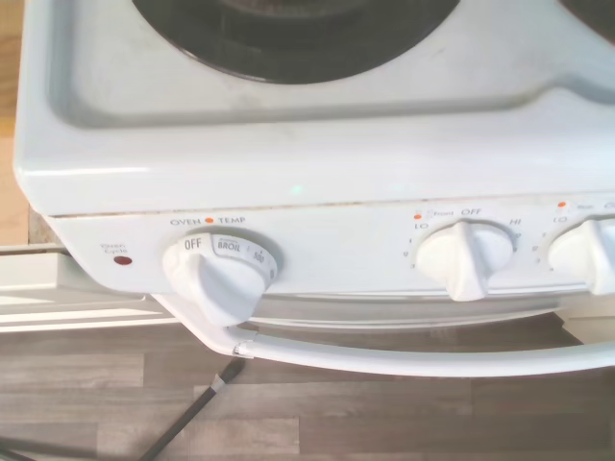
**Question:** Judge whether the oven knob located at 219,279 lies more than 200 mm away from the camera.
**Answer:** yes

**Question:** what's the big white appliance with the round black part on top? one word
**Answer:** stove

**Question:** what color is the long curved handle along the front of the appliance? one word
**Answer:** white

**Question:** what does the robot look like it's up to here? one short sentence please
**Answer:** it seems to be getting ready to work with the controls on a white stove.

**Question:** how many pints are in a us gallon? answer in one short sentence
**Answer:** there are 8 pints in a us gallon.

